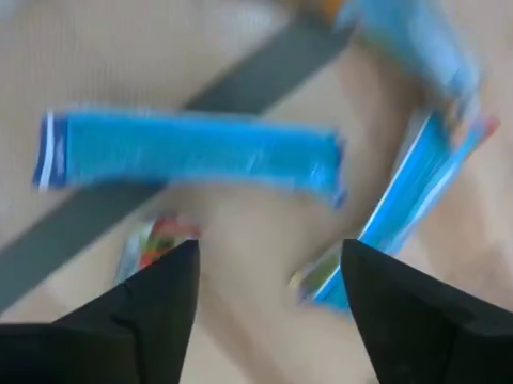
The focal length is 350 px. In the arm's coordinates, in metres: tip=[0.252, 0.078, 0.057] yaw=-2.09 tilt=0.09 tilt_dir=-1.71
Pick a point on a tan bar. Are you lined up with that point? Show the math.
Tan bar: at (153, 237)
Spot straight below the gripper: (248, 184)
Error right in the picture ~ -0.046 m
Error up in the picture ~ -0.017 m
Picture right, in the arm's axes = (cos(yaw), sin(yaw)) = (cos(-2.09), sin(-2.09)) = (-0.496, -0.868)
Picture up, in the arm's axes = (-sin(yaw), cos(yaw)) = (0.868, -0.496)
Move = error right * picture right + error up * picture up = -0.046 * (-0.496, -0.868) + (-0.017) * (0.868, -0.496) = (0.008, 0.048) m
Goal = tip + move = (0.252, 0.078) + (0.008, 0.048) = (0.260, 0.126) m
Distance to move = sqrt(0.008**2 + 0.048**2) = 0.049 m
Lined up (within 0.02 m)? 0.049 >= 0.02, so no
